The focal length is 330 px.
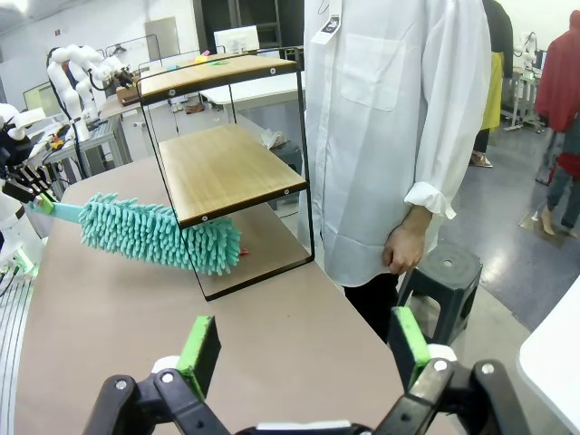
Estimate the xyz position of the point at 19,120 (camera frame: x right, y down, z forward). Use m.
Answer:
(-0.469, -0.184, 0.403)

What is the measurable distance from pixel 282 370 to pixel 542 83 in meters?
2.12

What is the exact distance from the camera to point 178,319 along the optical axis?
0.50 m

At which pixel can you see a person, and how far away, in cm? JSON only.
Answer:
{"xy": [390, 136], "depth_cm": 56.2}

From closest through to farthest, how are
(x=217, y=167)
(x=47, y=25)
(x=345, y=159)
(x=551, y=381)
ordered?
(x=551, y=381)
(x=217, y=167)
(x=345, y=159)
(x=47, y=25)

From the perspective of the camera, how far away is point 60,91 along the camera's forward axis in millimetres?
1735

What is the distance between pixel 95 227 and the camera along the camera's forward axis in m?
0.49

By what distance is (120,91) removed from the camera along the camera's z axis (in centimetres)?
223.3

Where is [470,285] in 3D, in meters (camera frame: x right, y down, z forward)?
(0.667, 0.217, 1.066)

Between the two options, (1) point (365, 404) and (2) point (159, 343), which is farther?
(2) point (159, 343)

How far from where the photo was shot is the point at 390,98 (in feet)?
1.74

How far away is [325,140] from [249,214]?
0.24 meters

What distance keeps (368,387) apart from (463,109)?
449mm

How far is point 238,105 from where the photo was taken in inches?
68.70

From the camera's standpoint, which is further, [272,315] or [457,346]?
[457,346]

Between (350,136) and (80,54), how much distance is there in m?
2.28

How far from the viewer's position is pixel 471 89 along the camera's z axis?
1.456 feet

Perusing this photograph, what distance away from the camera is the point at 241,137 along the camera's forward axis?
0.69 m
